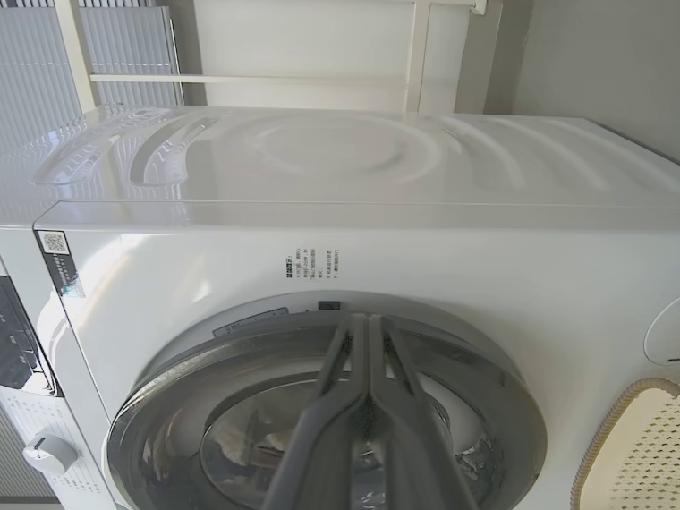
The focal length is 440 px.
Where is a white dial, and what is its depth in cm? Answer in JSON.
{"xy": [51, 454], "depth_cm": 47.2}
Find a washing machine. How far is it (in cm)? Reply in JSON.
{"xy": [158, 255], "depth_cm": 35.7}
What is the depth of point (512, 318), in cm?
41.1
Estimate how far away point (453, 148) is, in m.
0.503
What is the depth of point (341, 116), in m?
0.601
